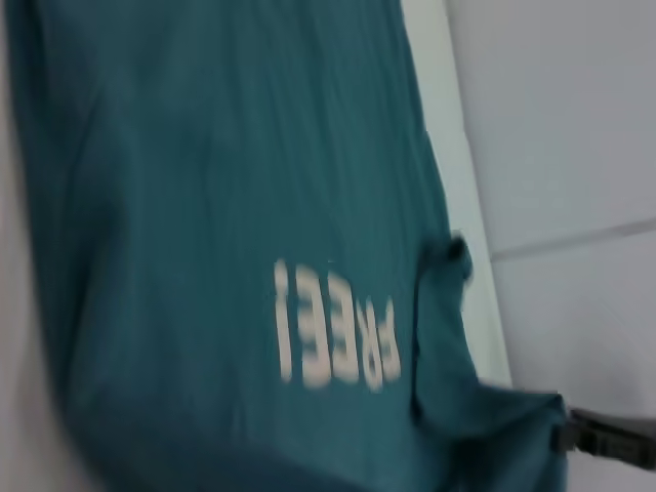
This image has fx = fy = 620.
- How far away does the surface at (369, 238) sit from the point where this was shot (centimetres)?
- Approximately 43.7 cm
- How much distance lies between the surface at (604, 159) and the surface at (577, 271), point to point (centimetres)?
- Approximately 15.5 cm
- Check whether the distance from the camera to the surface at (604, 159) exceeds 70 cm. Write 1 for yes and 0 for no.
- 1
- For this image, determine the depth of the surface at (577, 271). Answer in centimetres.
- Approximately 84.1 cm
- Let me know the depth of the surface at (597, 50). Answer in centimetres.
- Approximately 86.9 cm
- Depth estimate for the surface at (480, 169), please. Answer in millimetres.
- Approximately 928 mm
